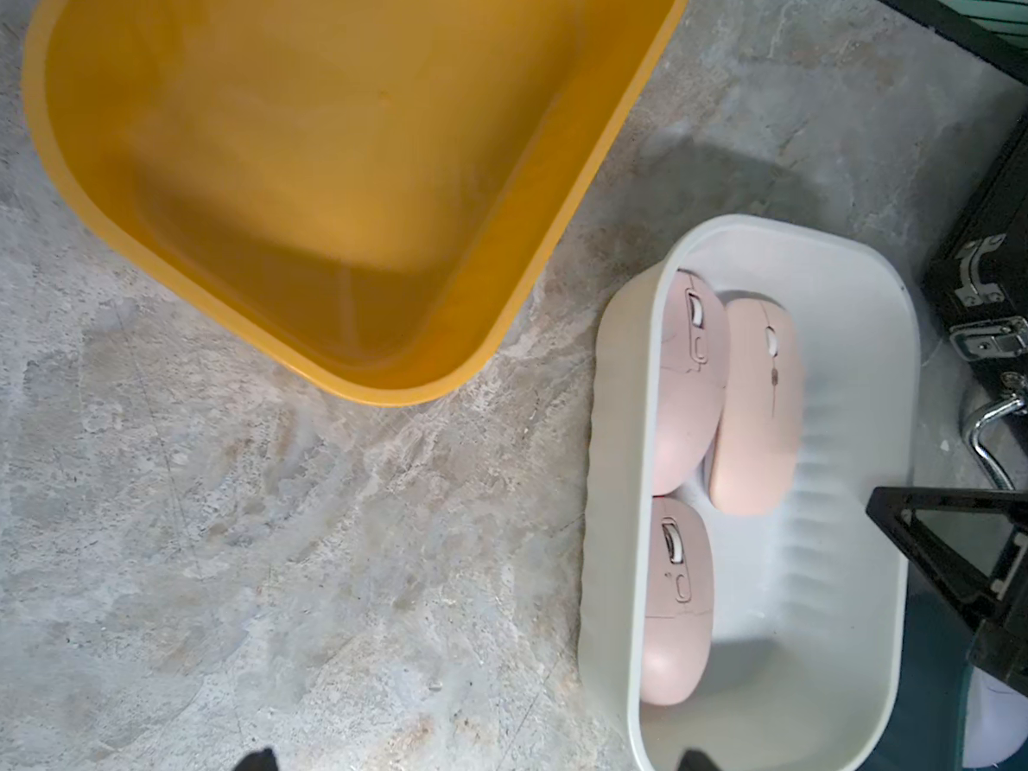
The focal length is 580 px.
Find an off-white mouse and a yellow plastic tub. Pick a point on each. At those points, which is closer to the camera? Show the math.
Off-white mouse: at (677, 563), depth ≈ 29.9 cm
Yellow plastic tub: at (326, 102), depth ≈ 25.4 cm
Compare the depths: 25.4 < 29.9
Closer: yellow plastic tub
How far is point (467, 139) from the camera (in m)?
0.274
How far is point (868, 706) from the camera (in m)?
0.307
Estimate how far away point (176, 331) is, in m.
0.236
